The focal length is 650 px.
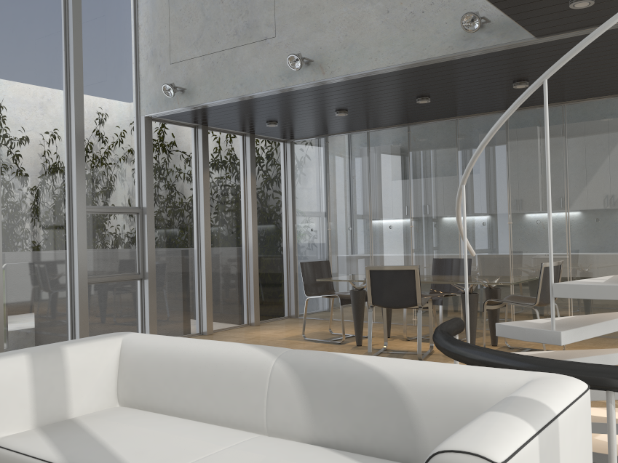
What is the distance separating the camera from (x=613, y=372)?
2404mm

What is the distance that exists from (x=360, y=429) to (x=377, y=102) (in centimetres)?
513

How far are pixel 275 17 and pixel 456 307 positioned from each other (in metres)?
4.24

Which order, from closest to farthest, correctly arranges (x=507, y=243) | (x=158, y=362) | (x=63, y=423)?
1. (x=63, y=423)
2. (x=158, y=362)
3. (x=507, y=243)

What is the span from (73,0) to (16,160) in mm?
1833

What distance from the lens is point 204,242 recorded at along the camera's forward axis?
8305mm

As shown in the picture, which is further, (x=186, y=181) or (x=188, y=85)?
(x=186, y=181)

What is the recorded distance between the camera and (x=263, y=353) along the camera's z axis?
2.94m

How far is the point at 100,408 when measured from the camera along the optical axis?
333 centimetres

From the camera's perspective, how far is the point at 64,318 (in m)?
6.82

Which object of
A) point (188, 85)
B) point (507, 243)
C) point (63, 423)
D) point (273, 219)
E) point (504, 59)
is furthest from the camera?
point (273, 219)

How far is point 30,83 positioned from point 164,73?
4.72 feet

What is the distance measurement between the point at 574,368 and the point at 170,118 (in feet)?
20.4

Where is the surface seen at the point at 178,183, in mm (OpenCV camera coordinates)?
(-1630, -602, 8128)

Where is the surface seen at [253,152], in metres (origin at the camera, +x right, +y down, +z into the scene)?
(-0.78, -1.12, 9.10)

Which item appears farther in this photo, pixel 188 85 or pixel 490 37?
pixel 188 85

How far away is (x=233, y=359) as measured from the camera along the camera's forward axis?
2.99m

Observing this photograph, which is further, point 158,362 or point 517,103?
point 158,362

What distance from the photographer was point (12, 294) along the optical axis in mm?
6381

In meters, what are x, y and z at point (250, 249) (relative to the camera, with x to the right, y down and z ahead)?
(-0.82, 0.25, 9.06)

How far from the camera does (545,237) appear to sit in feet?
24.7

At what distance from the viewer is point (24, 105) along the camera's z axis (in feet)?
21.4

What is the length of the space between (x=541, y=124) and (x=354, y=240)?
2.97m
